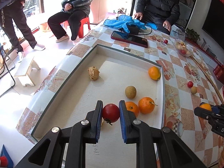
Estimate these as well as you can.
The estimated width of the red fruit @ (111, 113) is 2.2 centimetres.
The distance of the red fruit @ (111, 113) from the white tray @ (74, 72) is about 14.4 centimetres.
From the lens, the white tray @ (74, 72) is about 20.8 centimetres away.
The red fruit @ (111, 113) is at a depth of 10.0 centimetres.
